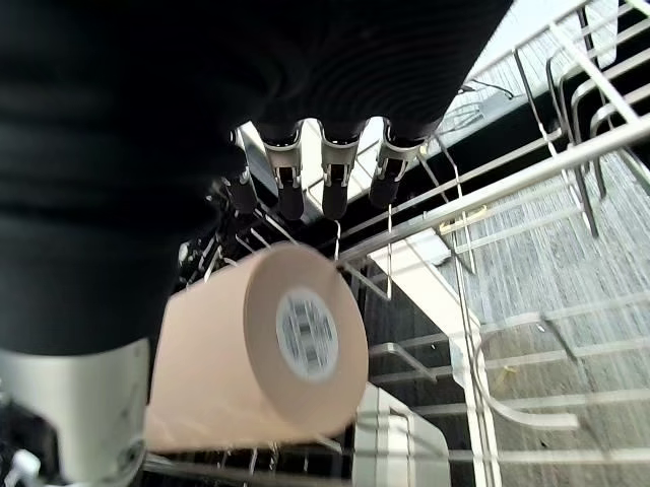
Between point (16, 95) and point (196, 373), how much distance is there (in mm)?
122

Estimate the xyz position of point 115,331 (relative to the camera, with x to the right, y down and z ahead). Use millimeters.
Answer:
(-45, 16, 76)

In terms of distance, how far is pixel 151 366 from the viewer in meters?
0.091

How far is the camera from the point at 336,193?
15.6 centimetres

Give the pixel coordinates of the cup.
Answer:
(260, 350)

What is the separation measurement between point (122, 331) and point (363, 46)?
0.081 metres

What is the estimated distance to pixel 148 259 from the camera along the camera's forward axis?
67mm

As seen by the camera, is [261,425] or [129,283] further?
[261,425]

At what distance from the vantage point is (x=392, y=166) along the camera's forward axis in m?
0.137

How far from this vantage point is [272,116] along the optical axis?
8.2 centimetres

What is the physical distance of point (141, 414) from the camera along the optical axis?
93 mm

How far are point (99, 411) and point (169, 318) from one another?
0.082 m

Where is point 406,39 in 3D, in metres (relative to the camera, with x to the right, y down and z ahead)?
(0.019, -0.042, 0.061)

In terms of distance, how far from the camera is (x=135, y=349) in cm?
8.2

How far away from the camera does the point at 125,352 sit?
81 millimetres

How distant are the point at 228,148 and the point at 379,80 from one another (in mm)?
38

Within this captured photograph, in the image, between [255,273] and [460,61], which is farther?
[255,273]
